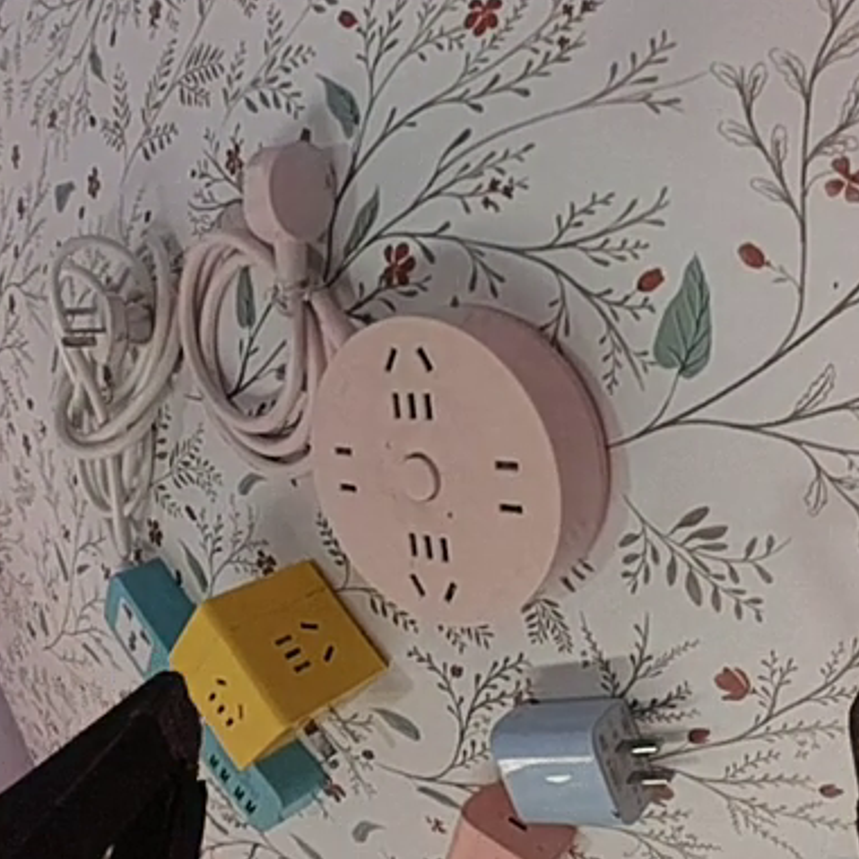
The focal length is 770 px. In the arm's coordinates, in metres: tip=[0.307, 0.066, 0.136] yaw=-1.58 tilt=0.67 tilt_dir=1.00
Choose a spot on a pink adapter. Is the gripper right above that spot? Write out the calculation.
Pink adapter: pixel (514, 837)
Going straight down, the gripper lands at: (784, 473)
Offset right in the image: about -0.079 m
Offset up in the image: about -0.150 m
Image right, in the arm's axes = (cos(yaw), sin(yaw)) = (cos(-1.58), sin(-1.58)) = (-0.009, -1.000)
Image up, in the arm's axes = (-sin(yaw), cos(yaw)) = (1.000, -0.009)
Move = offset right * image right + offset up * image up = -0.079 * (-0.009, -1.000) + (-0.150) * (1.000, -0.009) = (-0.149, 0.080) m
Target = tip + move = (0.307, 0.066) + (-0.149, 0.080) = (0.158, 0.146) m
Distance to move = sqrt((-0.149)^2 + 0.080^2) = 0.169 m
Lined up (within 0.02 m)? 0.169 >= 0.02, so no
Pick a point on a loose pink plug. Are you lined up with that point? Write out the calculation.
Loose pink plug: pixel (276, 193)
Going straight down, the gripper lands at: (784, 473)
Offset right in the image: about -0.161 m
Offset up in the image: about 0.083 m
Image right, in the arm's axes = (cos(yaw), sin(yaw)) = (cos(-1.58), sin(-1.58)) = (-0.009, -1.000)
Image up, in the arm's axes = (-sin(yaw), cos(yaw)) = (1.000, -0.009)
Move = offset right * image right + offset up * image up = -0.161 * (-0.009, -1.000) + 0.083 * (1.000, -0.009) = (0.084, 0.160) m
Target = tip + move = (0.307, 0.066) + (0.084, 0.160) = (0.391, 0.226) m
Distance to move = sqrt(0.084^2 + 0.160^2) = 0.181 m
Lined up (within 0.02 m)? 0.181 >= 0.02, so no
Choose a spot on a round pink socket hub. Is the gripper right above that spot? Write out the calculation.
Round pink socket hub: pixel (446, 487)
Going straight down, the gripper lands at: (784, 473)
Offset right in the image: about -0.093 m
Offset up in the image: about -0.009 m
Image right, in the arm's axes = (cos(yaw), sin(yaw)) = (cos(-1.58), sin(-1.58)) = (-0.009, -1.000)
Image up, in the arm's axes = (-sin(yaw), cos(yaw)) = (1.000, -0.009)
Move = offset right * image right + offset up * image up = -0.093 * (-0.009, -1.000) + (-0.009) * (1.000, -0.009) = (-0.008, 0.093) m
Target = tip + move = (0.307, 0.066) + (-0.008, 0.093) = (0.299, 0.159) m
Distance to move = sqrt((-0.008)^2 + 0.093^2) = 0.093 m
Lined up (within 0.02 m)? 0.093 >= 0.02, so no
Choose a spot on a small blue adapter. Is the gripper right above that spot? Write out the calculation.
Small blue adapter: pixel (570, 758)
Going straight down, the gripper lands at: (784, 473)
Offset right in the image: about -0.052 m
Offset up in the image: about -0.095 m
Image right, in the arm's axes = (cos(yaw), sin(yaw)) = (cos(-1.58), sin(-1.58)) = (-0.009, -1.000)
Image up, in the arm's axes = (-sin(yaw), cos(yaw)) = (1.000, -0.009)
Move = offset right * image right + offset up * image up = -0.052 * (-0.009, -1.000) + (-0.095) * (1.000, -0.009) = (-0.095, 0.053) m
Target = tip + move = (0.307, 0.066) + (-0.095, 0.053) = (0.212, 0.119) m
Distance to move = sqrt((-0.095)^2 + 0.053^2) = 0.109 m
Lined up (within 0.02 m)? 0.109 >= 0.02, so no
